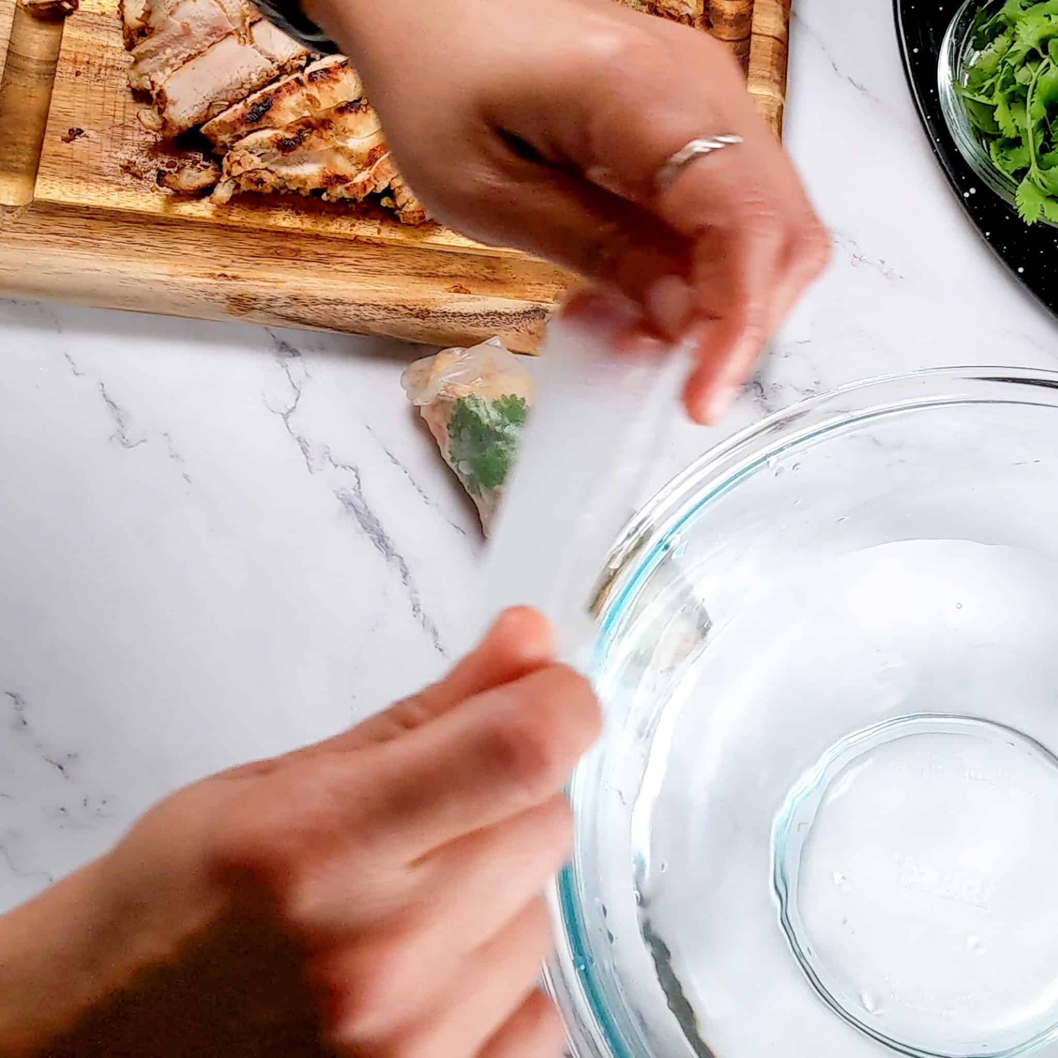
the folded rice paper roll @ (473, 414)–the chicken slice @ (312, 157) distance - 9.5 cm
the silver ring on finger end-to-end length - 2.1 cm
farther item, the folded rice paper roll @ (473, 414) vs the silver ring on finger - The folded rice paper roll
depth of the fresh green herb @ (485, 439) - 47.2 cm
